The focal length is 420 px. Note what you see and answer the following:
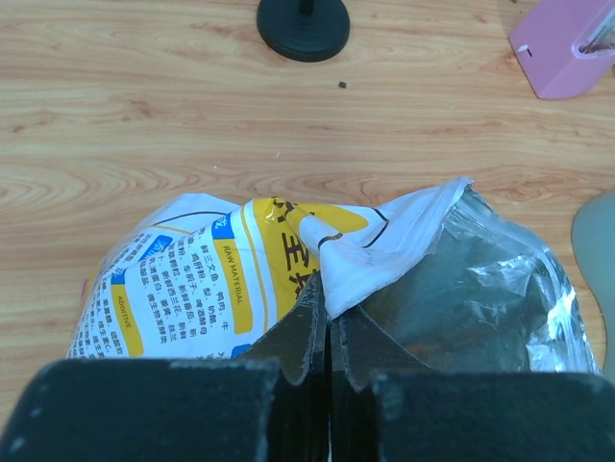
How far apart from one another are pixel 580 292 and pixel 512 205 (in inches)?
4.63

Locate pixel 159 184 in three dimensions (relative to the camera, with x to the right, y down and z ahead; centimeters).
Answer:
(-14.2, -4.5, 41.1)

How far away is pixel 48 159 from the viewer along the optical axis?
40.5 centimetres

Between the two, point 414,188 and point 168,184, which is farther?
point 414,188

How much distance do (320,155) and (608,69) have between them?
0.43 metres

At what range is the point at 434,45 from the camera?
514 millimetres

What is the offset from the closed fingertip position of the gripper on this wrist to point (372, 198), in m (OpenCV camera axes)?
(0.061, -0.053, 0.285)

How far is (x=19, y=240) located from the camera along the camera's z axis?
1.240 feet

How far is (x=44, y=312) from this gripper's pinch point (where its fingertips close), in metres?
0.32

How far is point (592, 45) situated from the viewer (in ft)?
1.50

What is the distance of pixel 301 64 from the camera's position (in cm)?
47.8

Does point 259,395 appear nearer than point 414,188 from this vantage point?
Yes

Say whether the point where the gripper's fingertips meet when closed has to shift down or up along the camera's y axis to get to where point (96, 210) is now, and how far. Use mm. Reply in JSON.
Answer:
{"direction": "up", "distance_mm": 38}

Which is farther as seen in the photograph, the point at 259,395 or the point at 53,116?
the point at 53,116

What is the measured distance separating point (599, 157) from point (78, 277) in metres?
0.59

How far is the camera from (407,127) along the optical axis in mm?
469

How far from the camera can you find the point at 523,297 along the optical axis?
183 millimetres

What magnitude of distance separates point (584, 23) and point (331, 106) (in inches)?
11.55

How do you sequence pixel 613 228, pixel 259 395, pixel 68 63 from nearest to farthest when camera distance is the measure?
pixel 259 395 < pixel 613 228 < pixel 68 63

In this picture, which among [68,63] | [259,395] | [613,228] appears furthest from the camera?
[68,63]

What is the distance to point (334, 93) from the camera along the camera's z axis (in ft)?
1.54

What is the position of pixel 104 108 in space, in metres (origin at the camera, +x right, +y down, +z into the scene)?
(-0.204, -0.123, 0.430)

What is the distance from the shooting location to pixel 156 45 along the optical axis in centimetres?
46.2

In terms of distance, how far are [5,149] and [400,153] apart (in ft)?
1.28

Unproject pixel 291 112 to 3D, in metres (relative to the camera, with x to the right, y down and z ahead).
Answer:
(-0.017, -0.129, 0.456)

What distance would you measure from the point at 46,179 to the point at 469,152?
0.44 m

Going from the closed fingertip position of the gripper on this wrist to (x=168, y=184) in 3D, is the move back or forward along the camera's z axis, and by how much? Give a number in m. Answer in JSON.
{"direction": "forward", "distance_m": 0.263}
